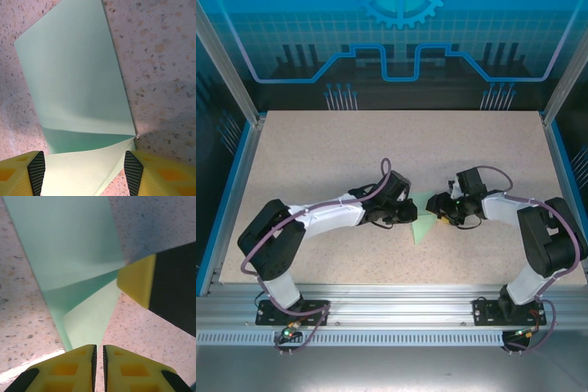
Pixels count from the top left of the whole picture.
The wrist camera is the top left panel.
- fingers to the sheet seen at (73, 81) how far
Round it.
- about 0.05 m
